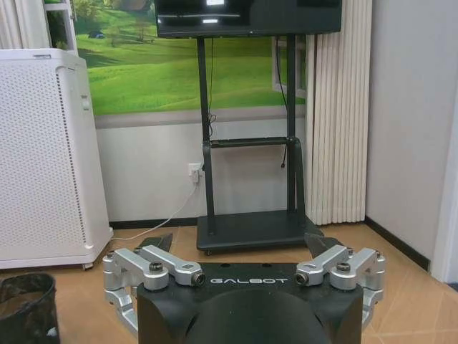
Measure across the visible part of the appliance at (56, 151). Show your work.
True size ≈ 99.2 cm
Edge pixels: (56, 49), (56, 264)
Size in the image = 264 − 49 = 215 px
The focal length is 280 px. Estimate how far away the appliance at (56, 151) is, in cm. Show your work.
Depth = focal length × true size ÷ size in the image = 280 × 99.2 ÷ 215 = 129.2 cm
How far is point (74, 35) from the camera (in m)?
1.601
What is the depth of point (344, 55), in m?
1.559
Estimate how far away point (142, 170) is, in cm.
181.2
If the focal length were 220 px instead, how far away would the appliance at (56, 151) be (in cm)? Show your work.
Depth = focal length × true size ÷ size in the image = 220 × 99.2 ÷ 215 = 101.5 cm
